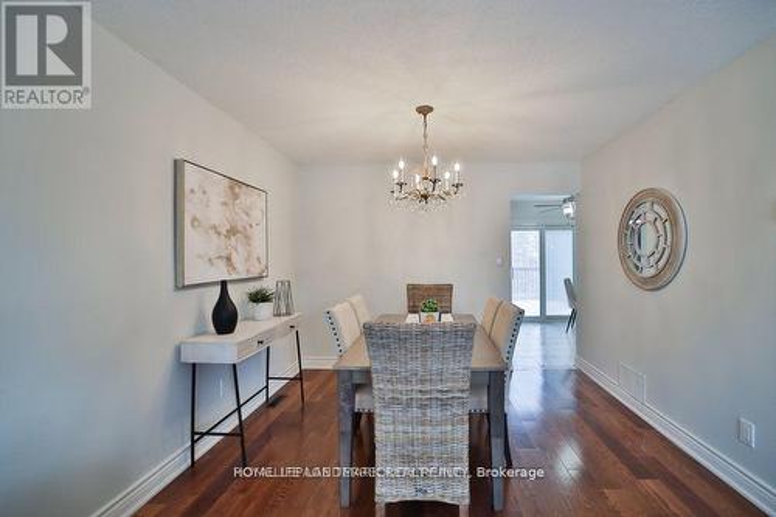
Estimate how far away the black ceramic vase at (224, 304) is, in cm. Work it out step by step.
Endpoints: (224, 280), (224, 335)
Real size ≈ 36.3 cm
Size in the image = 335 - 280 = 55 px
Focal length ≈ 370 px
Depth = focal length * real size / size in the image = 370 * 36.3 / 55 = 244.2 cm
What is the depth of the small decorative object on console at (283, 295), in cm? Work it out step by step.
Endpoints: (282, 278), (283, 316)
Real size ≈ 34.7 cm
Size in the image = sqrt((283 - 282)^2 + (316 - 278)^2) = 38 px
Depth = focal length * real size / size in the image = 370 * 34.7 / 38 = 337.9 cm
